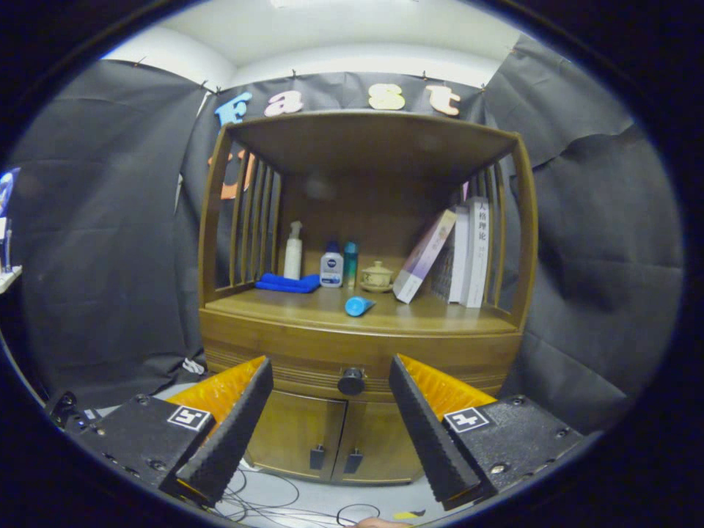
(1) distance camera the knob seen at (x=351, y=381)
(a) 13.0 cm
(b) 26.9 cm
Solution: (b) 26.9 cm
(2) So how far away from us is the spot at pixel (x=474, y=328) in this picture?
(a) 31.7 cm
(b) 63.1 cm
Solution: (a) 31.7 cm
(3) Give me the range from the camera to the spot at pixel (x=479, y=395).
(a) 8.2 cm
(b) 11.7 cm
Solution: (a) 8.2 cm
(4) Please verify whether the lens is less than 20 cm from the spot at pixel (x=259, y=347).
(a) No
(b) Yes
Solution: (a) No
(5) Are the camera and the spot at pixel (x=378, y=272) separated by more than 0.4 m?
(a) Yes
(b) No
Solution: (a) Yes
